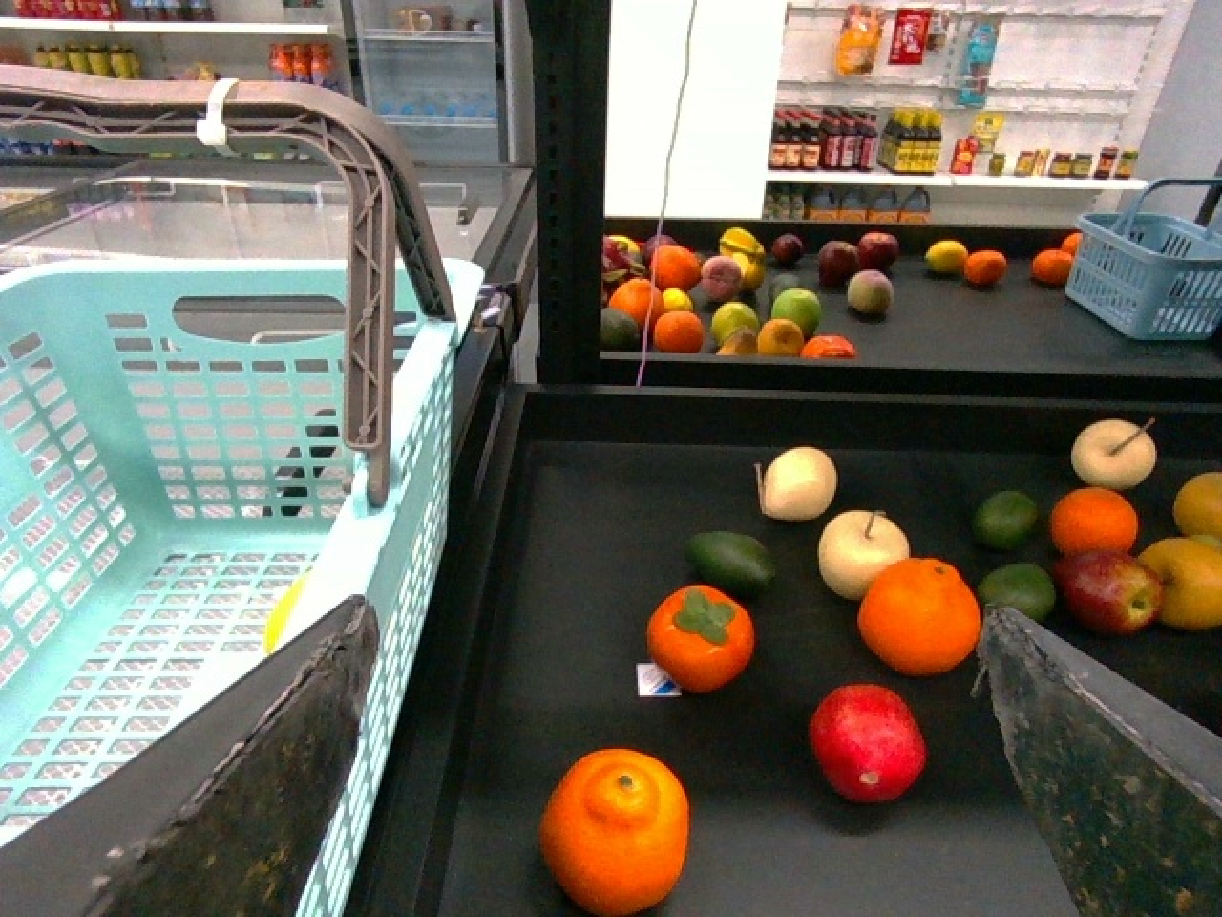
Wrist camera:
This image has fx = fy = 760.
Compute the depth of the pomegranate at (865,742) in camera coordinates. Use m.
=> ~0.514m
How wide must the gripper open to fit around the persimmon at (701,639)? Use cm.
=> ~8.4cm
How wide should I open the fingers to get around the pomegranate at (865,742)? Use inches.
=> ~2.9in
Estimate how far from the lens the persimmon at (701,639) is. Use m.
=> ~0.595m
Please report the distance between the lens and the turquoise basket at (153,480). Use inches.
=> ~20.2in
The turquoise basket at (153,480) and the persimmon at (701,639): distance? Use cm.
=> ~41.0cm
